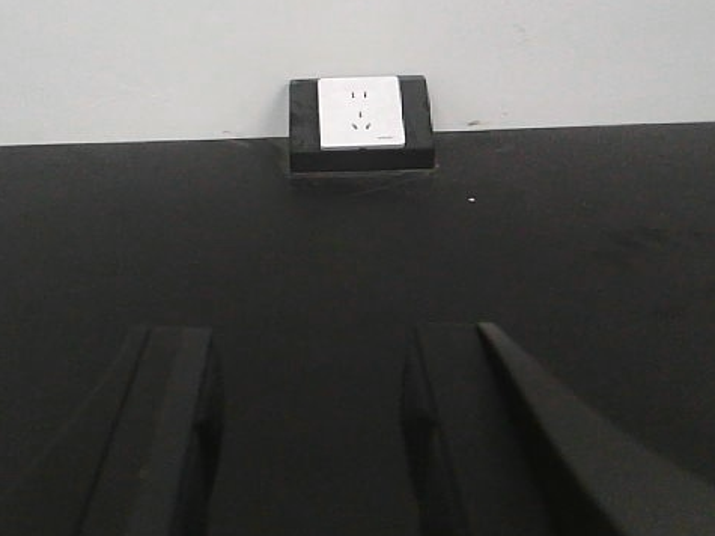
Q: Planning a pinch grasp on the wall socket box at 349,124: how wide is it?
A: 144mm
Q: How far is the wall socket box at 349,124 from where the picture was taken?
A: 764mm
